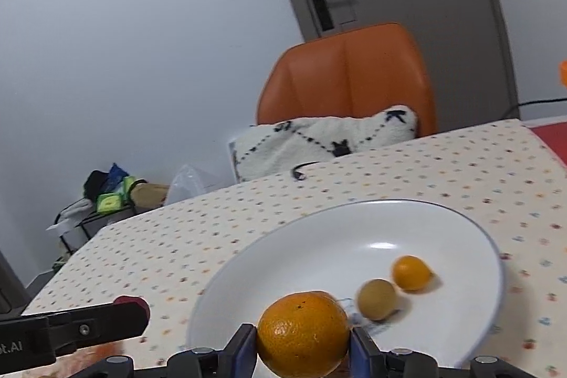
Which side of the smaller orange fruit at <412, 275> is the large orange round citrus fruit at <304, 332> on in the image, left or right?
Left
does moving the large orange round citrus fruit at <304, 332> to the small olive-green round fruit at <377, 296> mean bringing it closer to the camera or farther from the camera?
Farther
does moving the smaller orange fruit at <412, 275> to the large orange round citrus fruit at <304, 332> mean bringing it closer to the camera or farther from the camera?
Closer
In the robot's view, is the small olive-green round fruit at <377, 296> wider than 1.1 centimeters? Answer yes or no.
Yes
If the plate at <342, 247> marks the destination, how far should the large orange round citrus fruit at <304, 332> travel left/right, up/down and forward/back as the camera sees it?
Right 3.0 centimeters; up 2.6 centimeters; forward 19.0 centimeters
